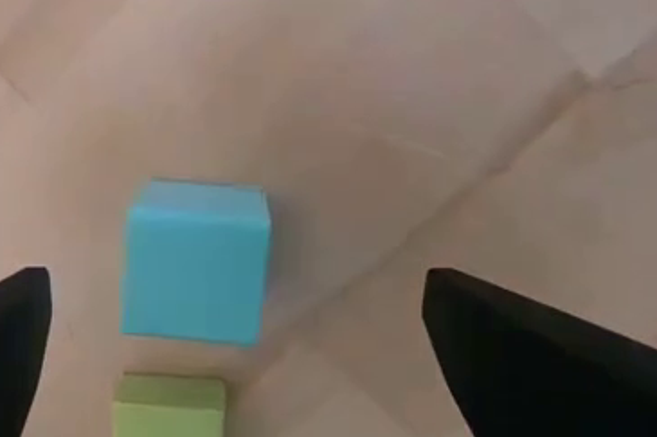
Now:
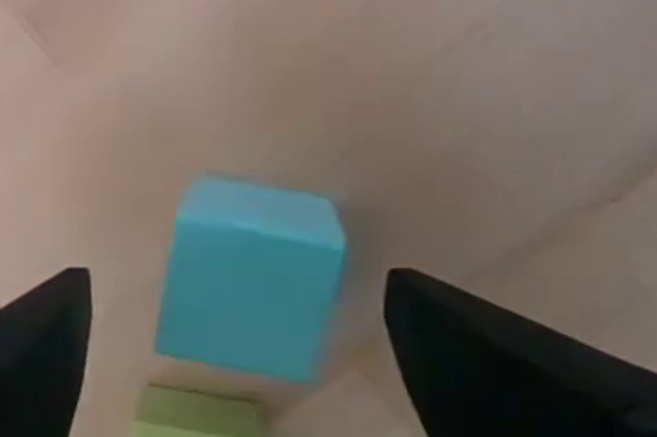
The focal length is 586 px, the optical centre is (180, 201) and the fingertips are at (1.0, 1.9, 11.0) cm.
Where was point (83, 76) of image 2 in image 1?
[43, 105]
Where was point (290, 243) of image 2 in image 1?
[222, 226]
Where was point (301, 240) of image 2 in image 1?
[237, 225]
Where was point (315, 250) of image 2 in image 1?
[250, 234]
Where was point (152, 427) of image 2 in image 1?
[129, 405]
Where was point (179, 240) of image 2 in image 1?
[132, 235]
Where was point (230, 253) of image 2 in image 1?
[174, 240]
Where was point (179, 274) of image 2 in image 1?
[131, 260]
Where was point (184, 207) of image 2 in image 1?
[131, 205]
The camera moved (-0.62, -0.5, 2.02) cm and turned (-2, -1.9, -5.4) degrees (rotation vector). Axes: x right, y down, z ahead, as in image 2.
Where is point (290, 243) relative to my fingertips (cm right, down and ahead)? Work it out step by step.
In image 1: (222, 226)
Lens distortion: small
Without the rotation = (222, 226) rotated by (2, 1.9, 5.4) degrees = (240, 210)
Disparity in x = 240 - 290 = -50 px
Pixels from centre = 240 - 180 = 60 px
Depth = (focal length * move right - pixels from centre * move ahead) / disparity = (586 * (-0.62) - 60 * 2.02) / (-50) = (-363.32 - 121.2) / (-50) = -484.52 / (-50) = 9.7 cm
Right of the camera = (x - centre x) * depth / focal length = (290 - 180) * 9.7 / 586 = 1.8 cm
Down from the camera = (y - centre y) * depth / focal length = (243 - 201) * 9.7 / 586 = 0.7 cm
Offset = (right, down, depth) - fingertips = (1.8, 0.7, 9.7) - (1.0, 1.9, 11.0) = (0.8, -1.2, -1.3) cm
Between the fingers? maybe
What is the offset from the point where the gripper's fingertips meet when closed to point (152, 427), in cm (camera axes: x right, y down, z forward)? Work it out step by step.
In image 1: (129, 405)
Lens distortion: small
Without the rotation = (129, 405) rotated by (2, 1.9, 5.4) degrees = (131, 377)
Disparity in y = 377 - 427 = -50 px
Pixels from centre = 377 - 201 = 176 px
Depth = (focal length * move down - pixels from centre * move ahead) / disparity = (586 * (-0.5) - 176 * 2.02) / (-50) = (-293 - 355.52) / (-50) = -648.52 / (-50) = 13.0 cm
Right of the camera = (x - centre x) * depth / focal length = (152 - 180) * 13.0 / 586 = -0.6 cm
Down from the camera = (y - centre y) * depth / focal length = (427 - 201) * 13.0 / 586 = 5.0 cm
Offset = (right, down, depth) - fingertips = (-0.6, 5.0, 13.0) - (1.0, 1.9, 11.0) = (-1.6, 3.1, 2.0) cm
Between the fingers? no
